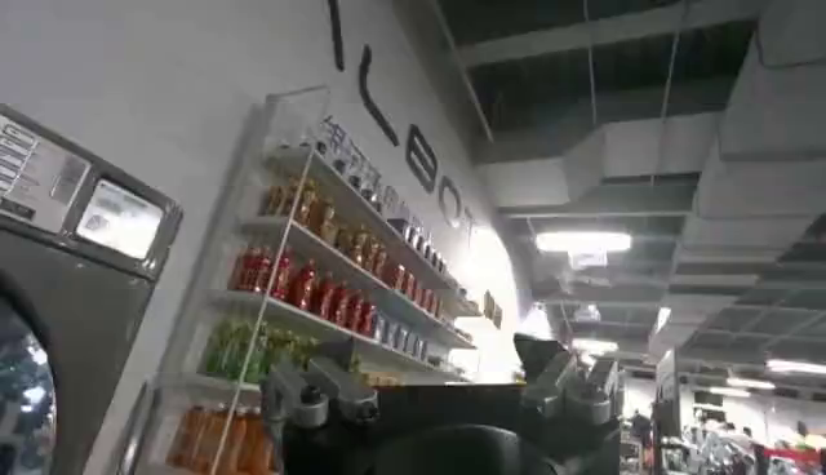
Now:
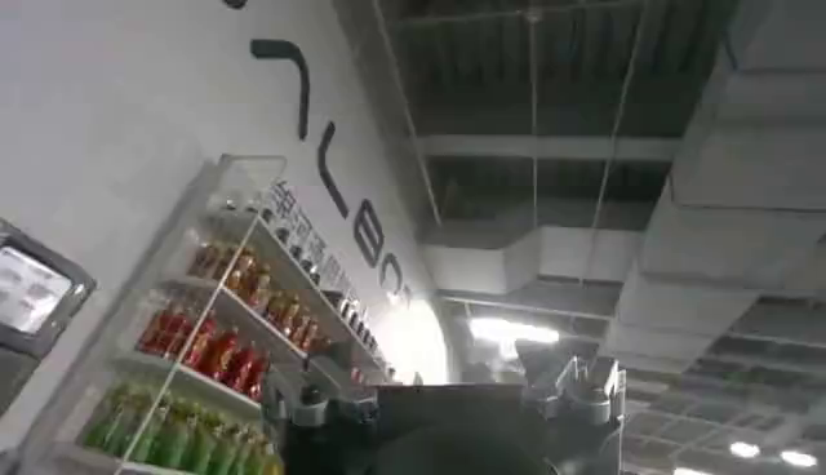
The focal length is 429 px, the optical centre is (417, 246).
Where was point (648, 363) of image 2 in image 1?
[734, 254]
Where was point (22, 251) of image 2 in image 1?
[116, 183]
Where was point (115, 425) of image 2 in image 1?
[226, 354]
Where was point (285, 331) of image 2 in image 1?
[358, 259]
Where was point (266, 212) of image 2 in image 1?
[320, 145]
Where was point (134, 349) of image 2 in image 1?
[227, 288]
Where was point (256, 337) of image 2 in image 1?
[331, 267]
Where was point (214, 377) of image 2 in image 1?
[301, 306]
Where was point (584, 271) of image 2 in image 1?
[654, 166]
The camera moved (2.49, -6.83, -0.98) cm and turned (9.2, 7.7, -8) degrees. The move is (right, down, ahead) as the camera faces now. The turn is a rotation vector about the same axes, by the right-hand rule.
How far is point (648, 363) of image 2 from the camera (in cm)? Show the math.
Same point in image 1: (734, 254)
Lens distortion: small
Without the rotation = (734, 254) rotated by (-9.2, -7.7, 8) degrees = (650, 358)
Disparity in y = 358 - 363 = -5 px, too small to triangulate
Depth ≈ 596.2 cm
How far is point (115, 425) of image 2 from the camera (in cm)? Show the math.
Same point in image 1: (226, 354)
Lens distortion: small
Without the rotation = (226, 354) rotated by (-9.2, -7.7, 8) degrees = (119, 406)
Disparity in y = 406 - 425 = -19 px
Pixels from centre = 406 - 246 = 160 px
Depth = (focal length * move down - pixels from centre * move ahead) / disparity = (429 * (-6.83) - 160 * (-0.98)) / (-19) = (-2930.07 - (-156.8)) / (-19) = -2773.27 / (-19) = 146.0 cm
